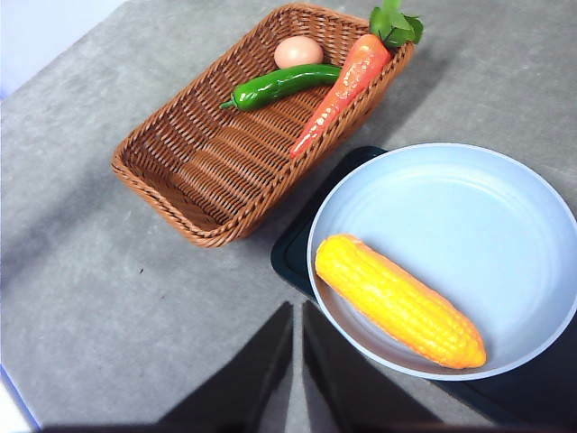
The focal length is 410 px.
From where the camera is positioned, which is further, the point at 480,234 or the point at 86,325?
the point at 86,325

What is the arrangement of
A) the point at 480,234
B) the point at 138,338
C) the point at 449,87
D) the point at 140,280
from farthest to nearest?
the point at 449,87
the point at 140,280
the point at 138,338
the point at 480,234

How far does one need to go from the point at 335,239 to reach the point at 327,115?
0.443 feet

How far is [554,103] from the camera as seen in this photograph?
384 millimetres

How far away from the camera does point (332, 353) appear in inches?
3.40

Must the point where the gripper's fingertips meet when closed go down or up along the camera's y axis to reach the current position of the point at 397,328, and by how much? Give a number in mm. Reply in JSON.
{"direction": "down", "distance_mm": 48}

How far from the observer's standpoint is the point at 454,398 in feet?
0.92

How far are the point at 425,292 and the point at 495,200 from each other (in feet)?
0.38

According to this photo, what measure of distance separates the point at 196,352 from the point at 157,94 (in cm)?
36.8

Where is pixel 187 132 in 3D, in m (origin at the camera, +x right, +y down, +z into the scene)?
(-0.121, -0.094, 0.458)

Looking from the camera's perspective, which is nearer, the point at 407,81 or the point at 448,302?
the point at 448,302

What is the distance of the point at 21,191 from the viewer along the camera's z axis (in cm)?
52.6

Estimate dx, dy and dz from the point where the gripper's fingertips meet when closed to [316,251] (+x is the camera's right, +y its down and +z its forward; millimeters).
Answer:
(16, -1, 201)

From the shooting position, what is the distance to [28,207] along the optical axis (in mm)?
505

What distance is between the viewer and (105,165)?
0.51 m

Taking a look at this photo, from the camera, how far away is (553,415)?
10.15 inches

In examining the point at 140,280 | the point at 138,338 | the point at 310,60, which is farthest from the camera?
the point at 310,60

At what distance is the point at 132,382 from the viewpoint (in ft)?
1.14

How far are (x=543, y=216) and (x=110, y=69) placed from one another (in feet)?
2.00

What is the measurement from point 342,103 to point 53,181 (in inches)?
14.97

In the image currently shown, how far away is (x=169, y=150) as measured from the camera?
45.2cm

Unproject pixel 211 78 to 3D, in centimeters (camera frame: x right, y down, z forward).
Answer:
(-9.4, -15.2, 45.4)

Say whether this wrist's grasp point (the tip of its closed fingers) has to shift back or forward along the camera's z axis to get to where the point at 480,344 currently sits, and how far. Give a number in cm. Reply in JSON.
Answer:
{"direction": "forward", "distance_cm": 14.4}

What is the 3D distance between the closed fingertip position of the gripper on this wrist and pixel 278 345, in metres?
0.03

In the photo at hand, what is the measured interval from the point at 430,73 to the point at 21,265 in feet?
1.64

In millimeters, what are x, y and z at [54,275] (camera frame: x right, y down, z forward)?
(-257, 64, 435)
